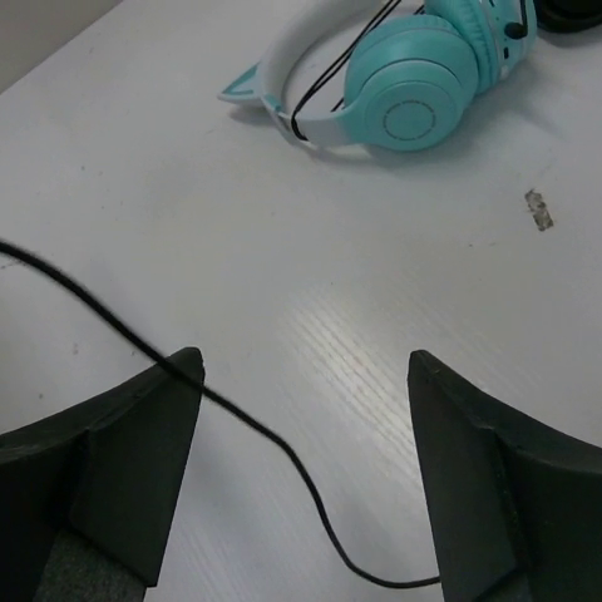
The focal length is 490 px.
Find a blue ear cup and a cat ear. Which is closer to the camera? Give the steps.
Blue ear cup: at (413, 72), depth ≈ 29.1 cm
Cat ear: at (242, 93), depth ≈ 39.9 cm
Depths: 29.1 < 39.9
Answer: blue ear cup
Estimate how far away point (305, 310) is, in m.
0.321
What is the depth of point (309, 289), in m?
0.327
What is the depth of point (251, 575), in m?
0.260
